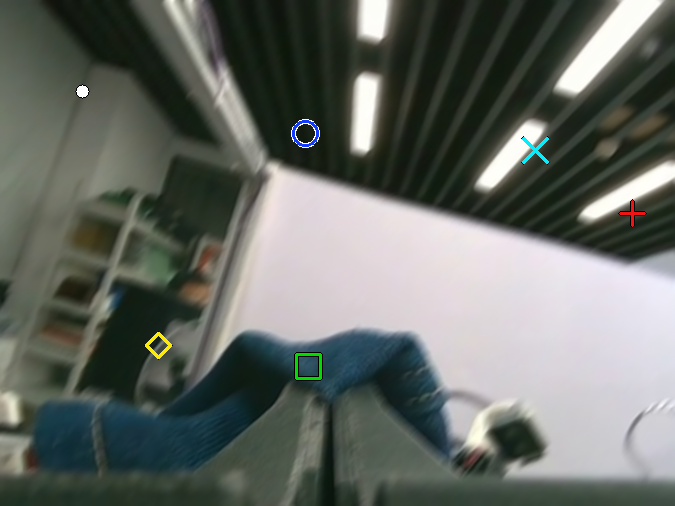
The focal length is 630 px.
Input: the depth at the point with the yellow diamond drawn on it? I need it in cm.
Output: 106 cm.
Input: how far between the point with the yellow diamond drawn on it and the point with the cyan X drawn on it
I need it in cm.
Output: 297 cm.
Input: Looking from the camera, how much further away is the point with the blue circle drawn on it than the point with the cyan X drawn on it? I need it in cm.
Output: 85 cm.
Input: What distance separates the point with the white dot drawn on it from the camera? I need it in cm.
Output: 431 cm.
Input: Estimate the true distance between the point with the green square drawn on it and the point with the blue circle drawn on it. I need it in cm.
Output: 438 cm.
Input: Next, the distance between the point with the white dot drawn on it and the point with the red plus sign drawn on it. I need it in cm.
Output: 371 cm.
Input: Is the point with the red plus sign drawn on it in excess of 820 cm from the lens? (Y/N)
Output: N.
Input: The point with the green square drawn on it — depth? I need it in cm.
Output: 12 cm.
